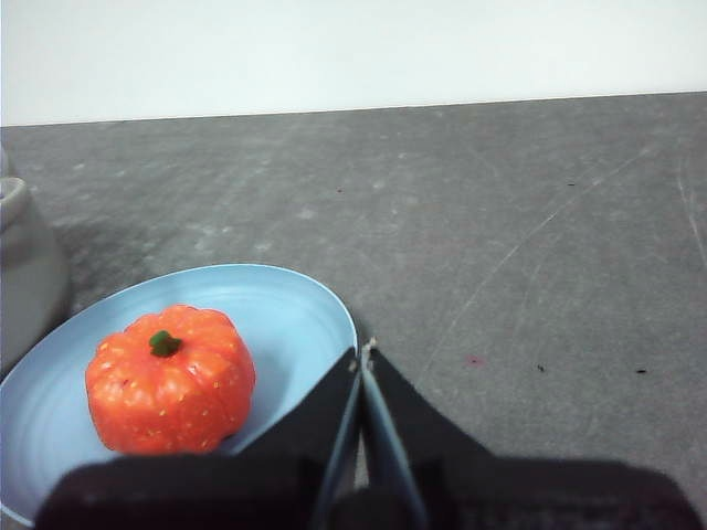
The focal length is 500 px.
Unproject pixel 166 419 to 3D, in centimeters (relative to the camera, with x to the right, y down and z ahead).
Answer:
(-8.7, 6.9, 22.3)

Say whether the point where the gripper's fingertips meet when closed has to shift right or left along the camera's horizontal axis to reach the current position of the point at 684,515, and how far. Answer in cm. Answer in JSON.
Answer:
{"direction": "right", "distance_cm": 3.5}

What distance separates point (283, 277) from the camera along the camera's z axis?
34.8 cm

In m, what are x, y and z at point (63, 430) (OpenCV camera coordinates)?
(-0.165, 0.092, 0.276)

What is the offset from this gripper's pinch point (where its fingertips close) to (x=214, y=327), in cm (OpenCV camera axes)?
(-7.5, 0.7, 12.0)

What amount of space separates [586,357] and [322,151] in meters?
0.415

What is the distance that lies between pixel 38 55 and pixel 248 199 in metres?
0.547

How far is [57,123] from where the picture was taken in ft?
2.779

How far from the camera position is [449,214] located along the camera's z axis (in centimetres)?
44.3

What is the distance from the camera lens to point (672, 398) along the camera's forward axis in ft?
0.845

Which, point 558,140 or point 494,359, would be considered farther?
point 558,140

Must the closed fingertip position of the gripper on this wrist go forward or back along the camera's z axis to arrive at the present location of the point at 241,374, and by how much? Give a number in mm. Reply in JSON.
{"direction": "forward", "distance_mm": 116}

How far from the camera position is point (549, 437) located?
0.246m

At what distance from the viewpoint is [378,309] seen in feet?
1.122

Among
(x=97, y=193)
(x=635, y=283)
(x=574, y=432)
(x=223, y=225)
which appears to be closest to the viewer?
(x=574, y=432)

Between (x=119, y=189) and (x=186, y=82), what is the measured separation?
0.932 ft

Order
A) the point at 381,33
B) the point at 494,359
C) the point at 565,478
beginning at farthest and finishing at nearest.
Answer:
the point at 381,33 → the point at 494,359 → the point at 565,478

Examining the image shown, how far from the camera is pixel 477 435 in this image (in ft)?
0.823

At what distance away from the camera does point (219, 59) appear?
29.38 inches

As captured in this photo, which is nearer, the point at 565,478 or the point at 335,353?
the point at 565,478

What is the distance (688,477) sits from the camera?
0.222m

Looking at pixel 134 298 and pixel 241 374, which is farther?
pixel 134 298

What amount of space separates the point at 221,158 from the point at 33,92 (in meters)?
0.442

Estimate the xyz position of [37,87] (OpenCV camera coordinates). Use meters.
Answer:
(-0.534, -0.289, 0.818)

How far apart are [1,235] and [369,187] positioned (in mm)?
323

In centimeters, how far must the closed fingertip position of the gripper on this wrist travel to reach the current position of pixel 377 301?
21.6

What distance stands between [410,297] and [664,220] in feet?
0.727
